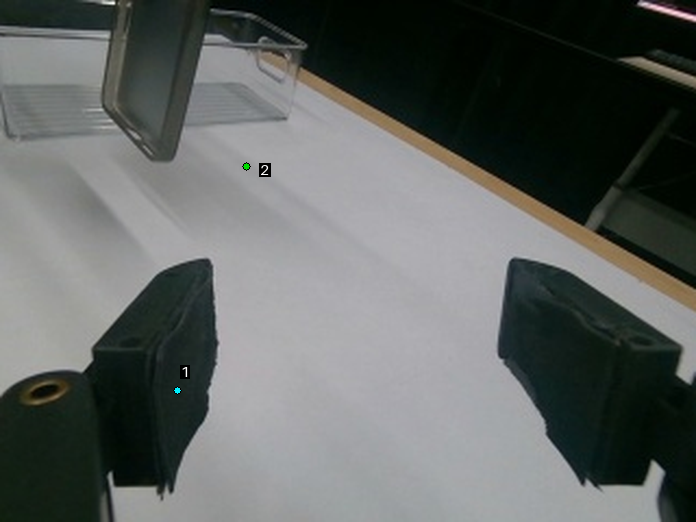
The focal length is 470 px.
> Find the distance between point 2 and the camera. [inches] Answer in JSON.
{"result_in": 14.7}
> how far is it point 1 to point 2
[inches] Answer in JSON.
{"result_in": 12.6}
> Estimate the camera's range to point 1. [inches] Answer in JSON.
{"result_in": 2.8}
